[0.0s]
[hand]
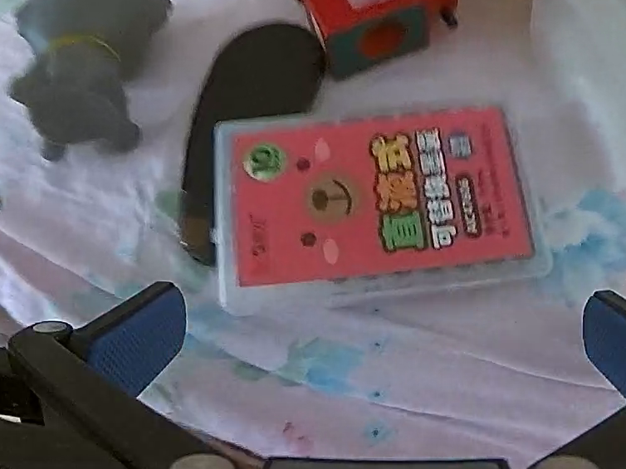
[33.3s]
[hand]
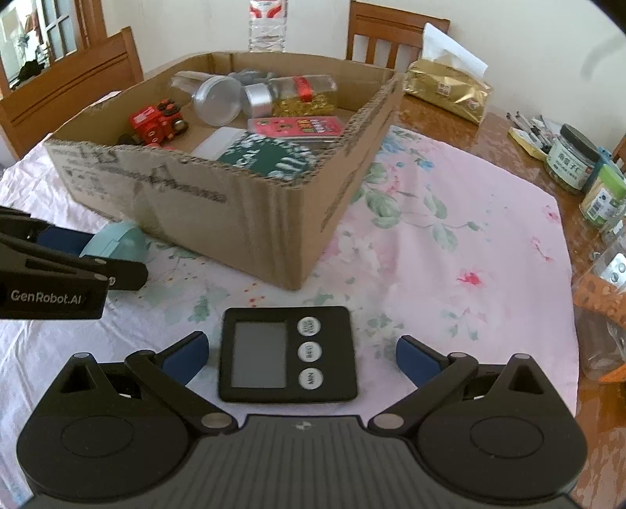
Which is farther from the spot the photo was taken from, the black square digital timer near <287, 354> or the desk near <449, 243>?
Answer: the desk
